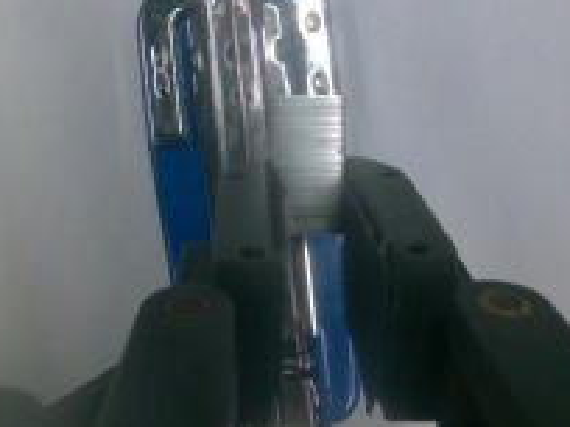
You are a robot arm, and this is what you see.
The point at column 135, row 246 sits 7.1 inches from the camera.
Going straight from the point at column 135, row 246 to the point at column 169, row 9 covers 2.8 inches.
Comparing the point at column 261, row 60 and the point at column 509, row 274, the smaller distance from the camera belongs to the point at column 261, row 60.
